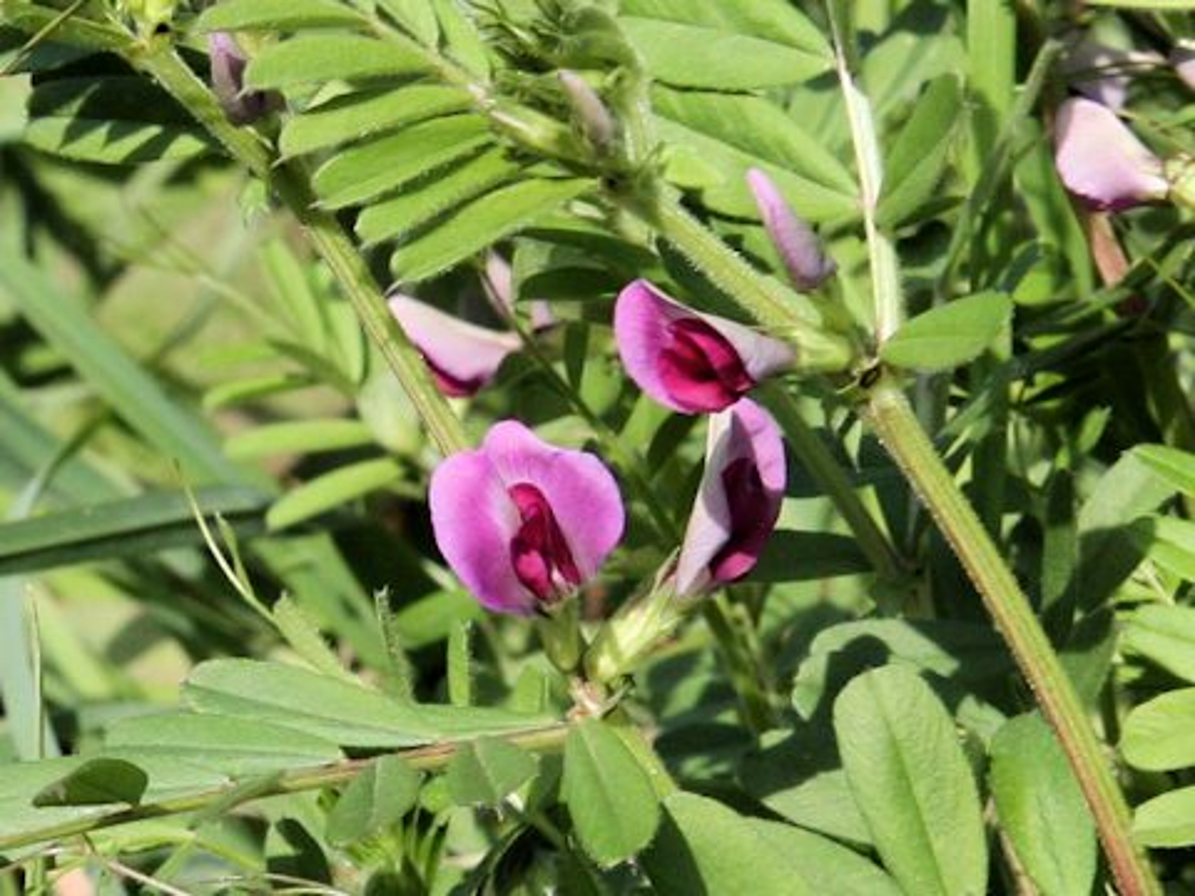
[request] Estimate the distance between the camera and the flower bud at pixel (790, 235). I need it in centimetres. No need to be exact. Use a full sentence.
[reply] The depth of the flower bud at pixel (790, 235) is 26 centimeters.
[request] I need the actual distance from the hairy stem at pixel (317, 232) to the purple flower at pixel (524, 518), not the on-screen one. I need it in centimetres. No need to be exact. Use a full sentence.
[reply] Taking depth into account, the hairy stem at pixel (317, 232) and the purple flower at pixel (524, 518) are 3 centimeters apart.
[request] Tell me if the hairy stem at pixel (317, 232) is beyond 70 centimeters from the camera. Yes or no?
[reply] No.
